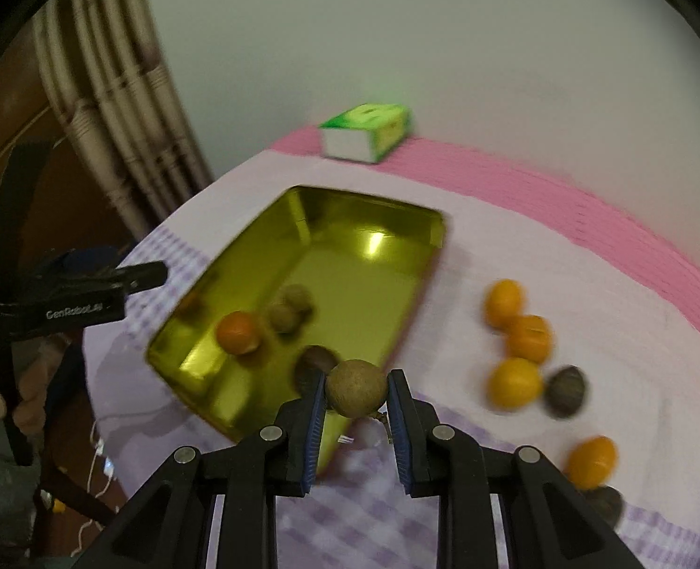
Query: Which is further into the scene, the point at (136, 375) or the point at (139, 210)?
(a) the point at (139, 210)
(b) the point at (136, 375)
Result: (a) the point at (139, 210)
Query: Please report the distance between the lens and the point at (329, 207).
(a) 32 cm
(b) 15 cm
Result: (a) 32 cm
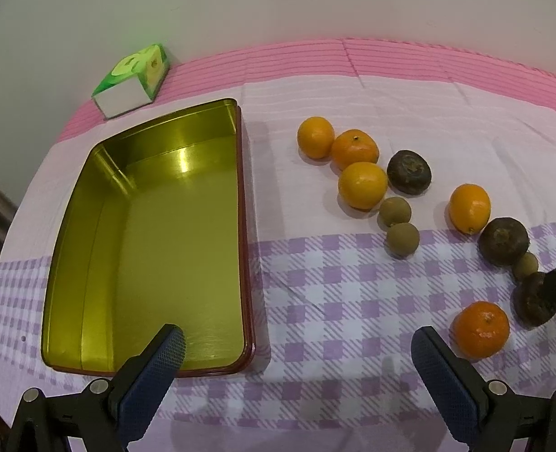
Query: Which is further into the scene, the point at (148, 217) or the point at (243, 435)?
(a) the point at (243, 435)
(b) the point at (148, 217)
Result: (b) the point at (148, 217)
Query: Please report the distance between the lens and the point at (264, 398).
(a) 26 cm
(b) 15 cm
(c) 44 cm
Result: (b) 15 cm
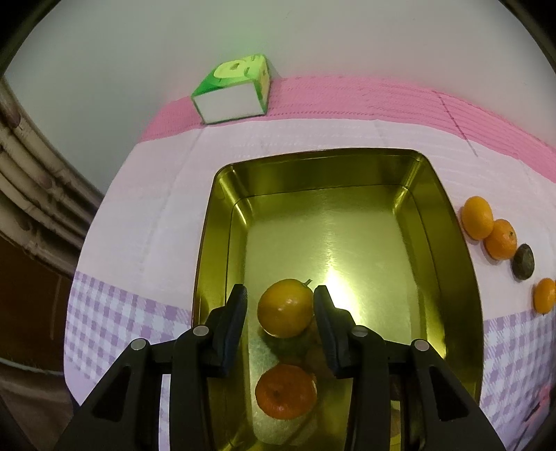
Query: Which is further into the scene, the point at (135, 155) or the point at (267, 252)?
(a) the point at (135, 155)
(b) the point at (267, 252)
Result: (a) the point at (135, 155)
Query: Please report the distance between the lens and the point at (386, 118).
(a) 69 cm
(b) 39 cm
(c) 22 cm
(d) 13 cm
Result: (c) 22 cm
